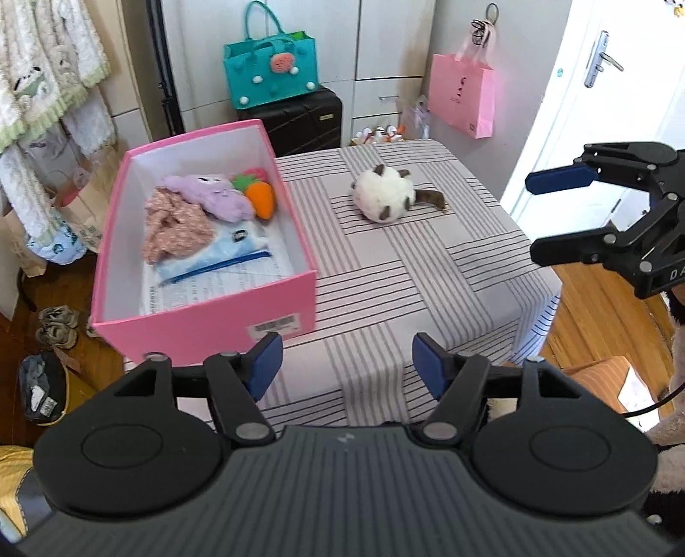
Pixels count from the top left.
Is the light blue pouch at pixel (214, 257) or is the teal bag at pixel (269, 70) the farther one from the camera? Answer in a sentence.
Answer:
The teal bag is the more distant one.
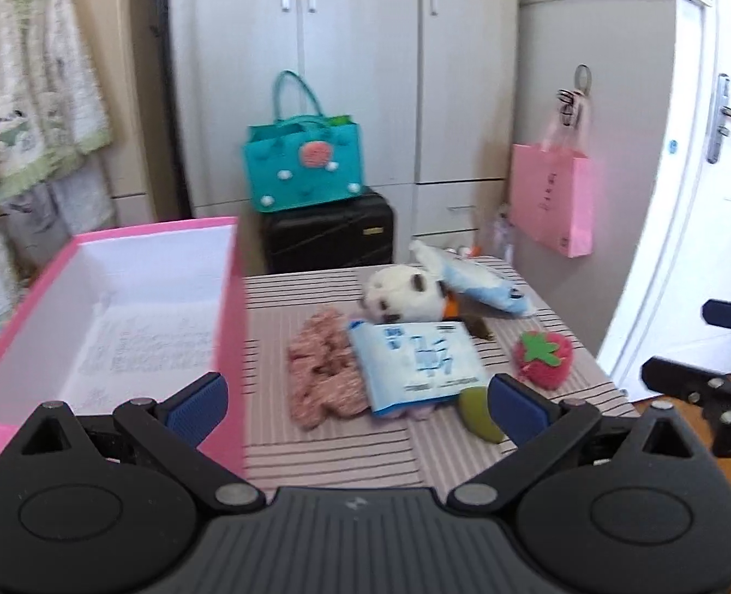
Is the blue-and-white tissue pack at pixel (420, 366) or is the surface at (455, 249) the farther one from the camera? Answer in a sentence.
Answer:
The surface at (455, 249) is the more distant one.
